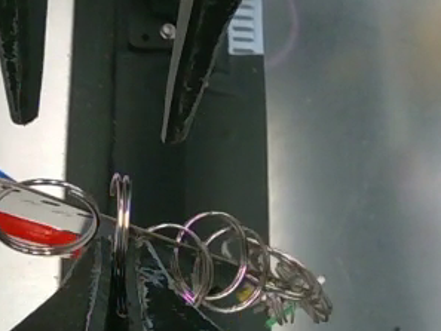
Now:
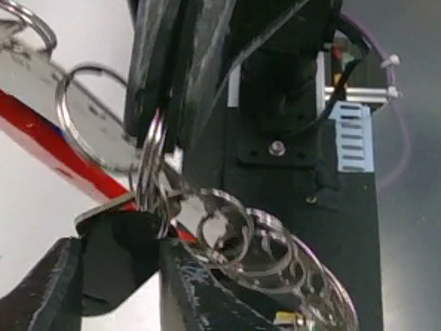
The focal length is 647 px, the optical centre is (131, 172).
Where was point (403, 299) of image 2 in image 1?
[286, 177]
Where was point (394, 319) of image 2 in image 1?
[278, 198]
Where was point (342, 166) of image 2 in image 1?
[232, 49]
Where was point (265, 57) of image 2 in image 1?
out of view
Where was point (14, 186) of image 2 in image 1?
out of view
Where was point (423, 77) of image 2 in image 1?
out of view
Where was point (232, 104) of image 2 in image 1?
out of view
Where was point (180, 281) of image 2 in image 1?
on the gripper
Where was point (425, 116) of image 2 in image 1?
out of view
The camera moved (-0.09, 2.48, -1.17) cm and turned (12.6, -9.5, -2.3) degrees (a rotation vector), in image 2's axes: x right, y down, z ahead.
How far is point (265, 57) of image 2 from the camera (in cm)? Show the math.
In image 1: out of view, so can't triangulate
Estimated depth ≈ 54.8 cm
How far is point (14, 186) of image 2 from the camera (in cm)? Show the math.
In image 1: out of view, so can't triangulate
Estimated depth ≈ 58.3 cm
